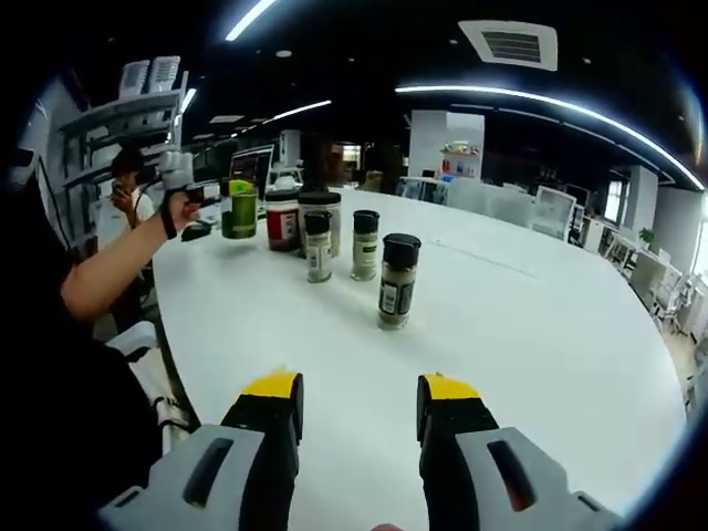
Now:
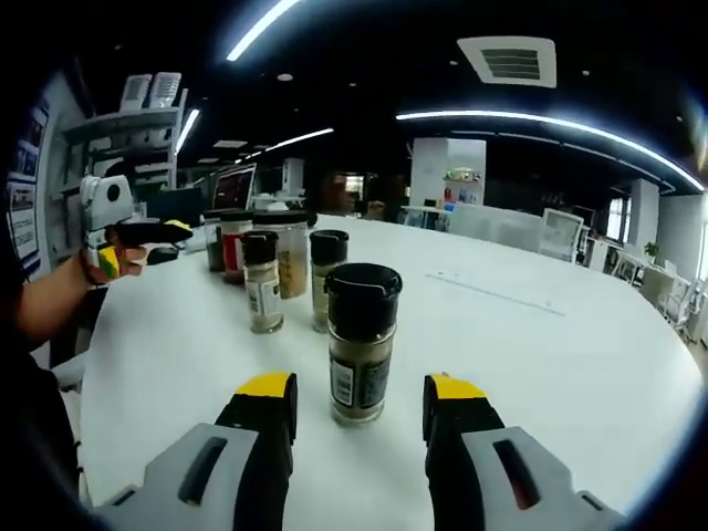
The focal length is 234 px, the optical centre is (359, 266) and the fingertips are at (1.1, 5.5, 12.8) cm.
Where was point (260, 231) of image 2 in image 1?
[317, 211]
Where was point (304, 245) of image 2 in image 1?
[338, 218]
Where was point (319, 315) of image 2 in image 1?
[358, 268]
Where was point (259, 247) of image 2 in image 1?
[318, 222]
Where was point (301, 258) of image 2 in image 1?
[336, 228]
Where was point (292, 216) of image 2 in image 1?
[330, 197]
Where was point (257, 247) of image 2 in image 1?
[316, 222]
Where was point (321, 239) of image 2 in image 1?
[360, 217]
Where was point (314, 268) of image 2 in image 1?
[355, 236]
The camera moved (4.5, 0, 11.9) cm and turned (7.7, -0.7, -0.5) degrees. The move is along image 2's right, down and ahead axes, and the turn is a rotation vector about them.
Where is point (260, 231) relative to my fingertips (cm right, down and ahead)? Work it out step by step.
Same point in image 1: (317, 211)
Lens distortion: too large to triangulate
Estimated depth ~ 23.6 cm
Right of the camera ~ -10.7 cm
Down from the camera ~ -3.8 cm
From the fingertips = (right, down, depth) - fingertips = (-10.7, -3.8, 23.6) - (1.1, 5.5, 12.8) = (-11.8, -9.3, 10.8) cm
Between the fingers? no
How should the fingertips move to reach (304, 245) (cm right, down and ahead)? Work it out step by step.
Same point in image 1: (338, 218)
Lens distortion: small
Corrected for the turn = (338, 218) rotated by (-7.7, 0.7, 0.5) degrees = (342, 250)
Disparity in x = 342 - 304 = 38 px
Pixels from centre = 342 - 359 = -17 px
Depth = (focal length * move right - pixels from centre * move ahead) / disparity = (234 * 4.5 - (-17) * 11.9) / 38 = (1053 - (-202.3)) / 38 = 1255.3 / 38 = 33.0 cm
Right of the camera ~ -7.8 cm
Down from the camera ~ -3.1 cm
From the fingertips = (right, down, depth) - fingertips = (-7.8, -3.1, 33.0) - (1.1, 5.5, 12.8) = (-8.9, -8.6, 20.2) cm
Between the fingers? no
